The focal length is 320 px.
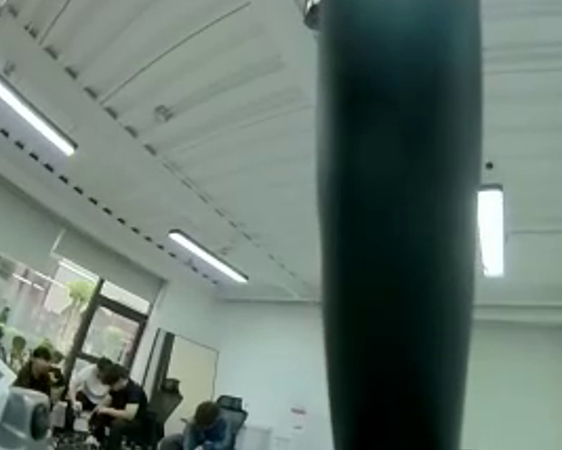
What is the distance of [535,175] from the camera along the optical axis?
5.619 feet

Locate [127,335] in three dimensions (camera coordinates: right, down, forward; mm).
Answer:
(-2234, 1417, 4445)

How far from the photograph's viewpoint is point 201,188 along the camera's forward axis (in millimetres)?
3198

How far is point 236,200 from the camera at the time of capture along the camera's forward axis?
3188 mm

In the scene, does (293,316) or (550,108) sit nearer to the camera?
(550,108)

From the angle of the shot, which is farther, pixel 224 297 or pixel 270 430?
pixel 224 297

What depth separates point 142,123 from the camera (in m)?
2.653

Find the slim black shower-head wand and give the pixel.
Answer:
(396, 251)

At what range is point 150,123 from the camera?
2630mm

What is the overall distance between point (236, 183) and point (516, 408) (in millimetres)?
3646

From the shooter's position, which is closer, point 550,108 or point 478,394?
point 550,108

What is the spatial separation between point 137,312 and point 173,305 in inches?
20.15

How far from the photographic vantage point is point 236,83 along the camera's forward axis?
2.078m

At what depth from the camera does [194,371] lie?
14.529 feet

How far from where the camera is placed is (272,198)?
117.75 inches

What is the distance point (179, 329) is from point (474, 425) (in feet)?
13.832

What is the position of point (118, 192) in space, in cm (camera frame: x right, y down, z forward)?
(-180.5, -40.2, 373.0)

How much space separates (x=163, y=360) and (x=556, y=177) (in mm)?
4881
